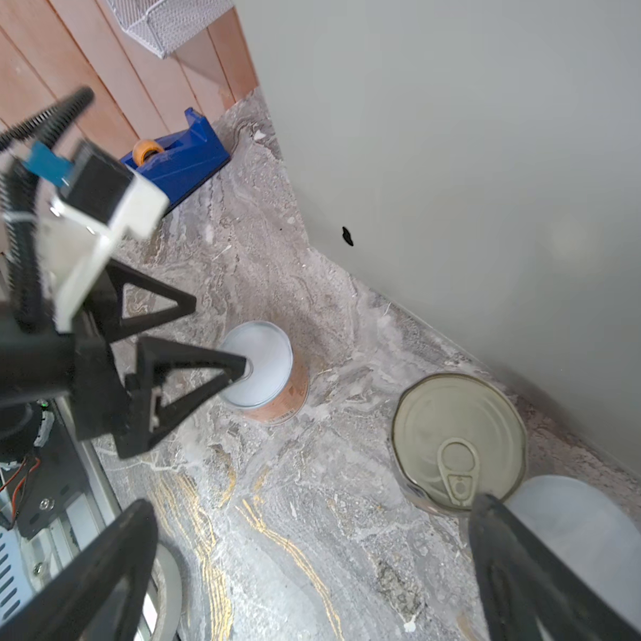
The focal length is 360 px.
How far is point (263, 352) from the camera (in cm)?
30.8
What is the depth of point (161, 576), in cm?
28.5
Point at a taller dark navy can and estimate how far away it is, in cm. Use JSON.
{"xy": [459, 438], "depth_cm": 20.3}
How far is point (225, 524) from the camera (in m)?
0.312
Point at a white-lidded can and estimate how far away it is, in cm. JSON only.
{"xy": [595, 549], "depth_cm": 18.4}
